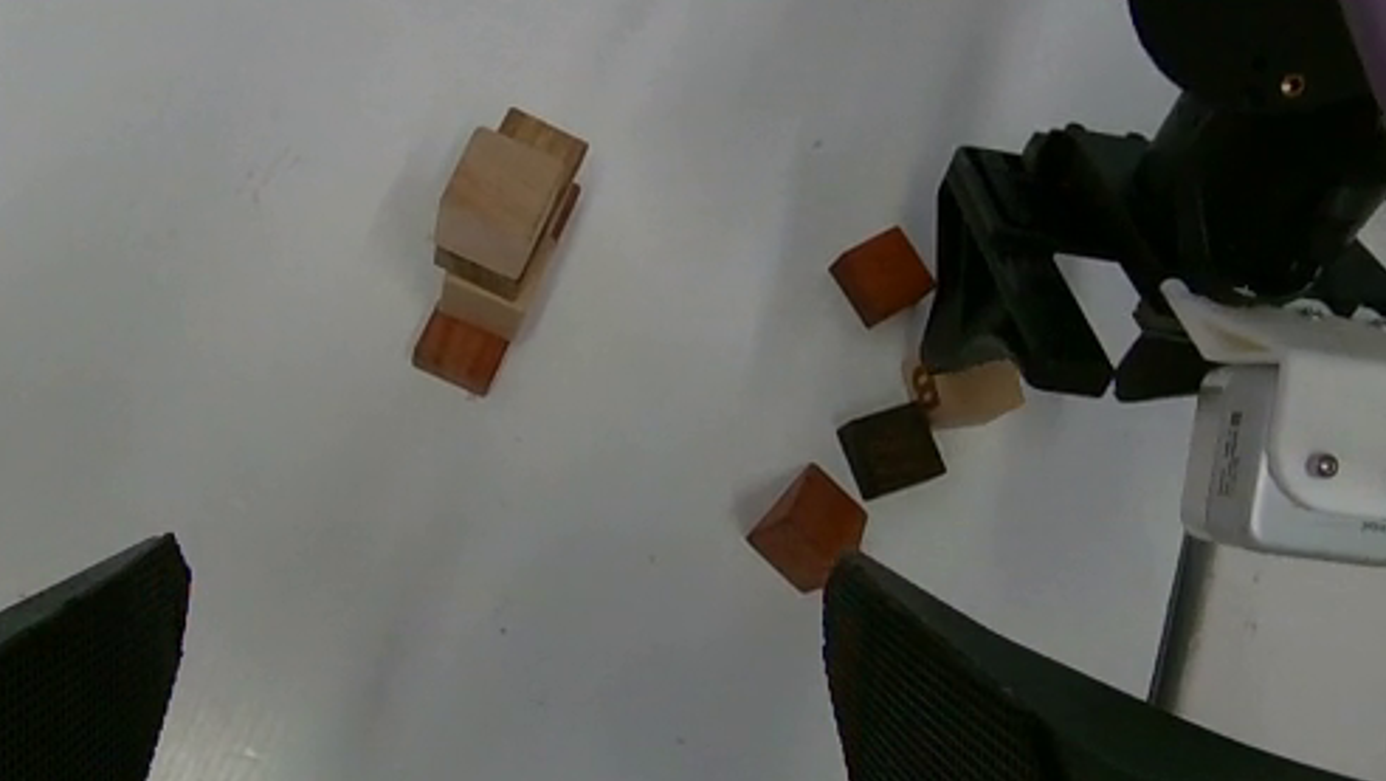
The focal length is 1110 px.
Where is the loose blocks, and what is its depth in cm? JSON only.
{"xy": [804, 525], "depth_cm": 38.6}
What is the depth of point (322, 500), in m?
0.385
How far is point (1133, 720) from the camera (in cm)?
9.0
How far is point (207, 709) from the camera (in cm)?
36.1
